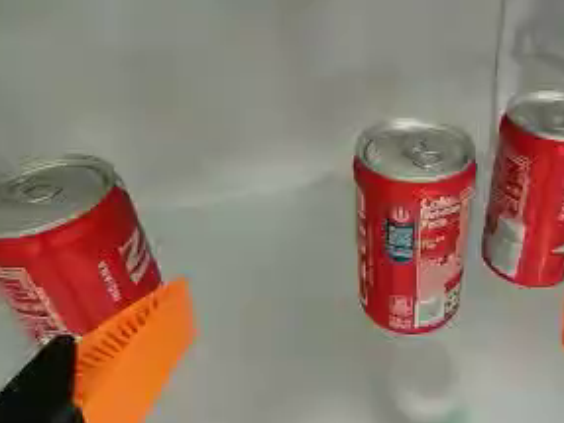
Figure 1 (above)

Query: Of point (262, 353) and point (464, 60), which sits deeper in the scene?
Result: point (464, 60)
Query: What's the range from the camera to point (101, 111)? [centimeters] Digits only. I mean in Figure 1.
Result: 34.7
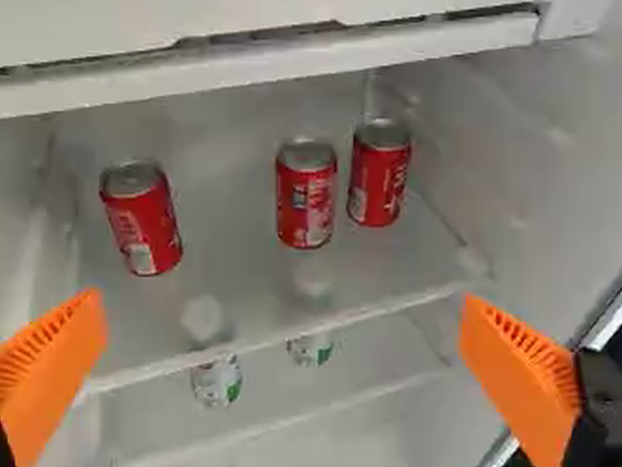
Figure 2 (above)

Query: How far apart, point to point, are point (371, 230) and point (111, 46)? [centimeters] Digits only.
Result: 36.0
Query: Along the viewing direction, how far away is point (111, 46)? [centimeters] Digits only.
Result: 18.7
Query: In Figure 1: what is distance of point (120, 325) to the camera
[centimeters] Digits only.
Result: 15.5
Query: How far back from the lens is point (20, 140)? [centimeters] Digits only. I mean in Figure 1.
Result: 35.1
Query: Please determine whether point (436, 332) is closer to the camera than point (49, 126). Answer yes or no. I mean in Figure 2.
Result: no
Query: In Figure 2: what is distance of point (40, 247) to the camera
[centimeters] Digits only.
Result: 34.9
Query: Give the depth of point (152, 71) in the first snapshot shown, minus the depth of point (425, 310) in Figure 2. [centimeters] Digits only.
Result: -21.9
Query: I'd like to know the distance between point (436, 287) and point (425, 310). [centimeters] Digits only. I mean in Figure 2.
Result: 12.6
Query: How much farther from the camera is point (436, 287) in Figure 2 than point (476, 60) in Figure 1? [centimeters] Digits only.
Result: 8.7
